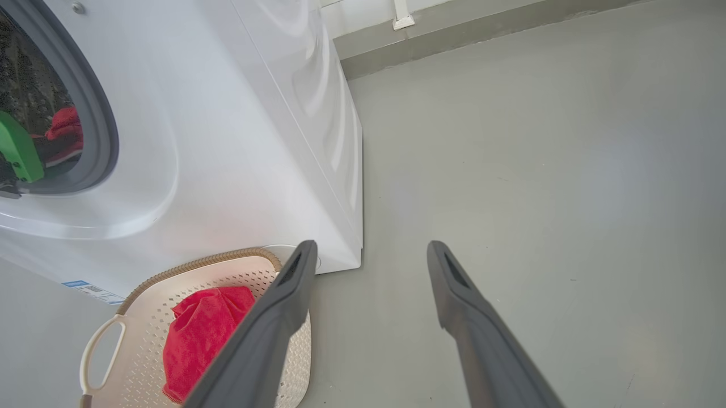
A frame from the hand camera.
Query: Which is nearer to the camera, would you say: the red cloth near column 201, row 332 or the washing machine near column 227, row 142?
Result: the washing machine
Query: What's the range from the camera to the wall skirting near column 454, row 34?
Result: 80.8 cm
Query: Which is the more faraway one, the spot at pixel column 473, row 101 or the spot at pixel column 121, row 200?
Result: the spot at pixel column 473, row 101
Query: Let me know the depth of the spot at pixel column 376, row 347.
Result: 40.2 cm
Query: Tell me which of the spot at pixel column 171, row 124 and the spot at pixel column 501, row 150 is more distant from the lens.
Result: the spot at pixel column 501, row 150
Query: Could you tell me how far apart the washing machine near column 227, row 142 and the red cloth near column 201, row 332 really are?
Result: 25.0 cm
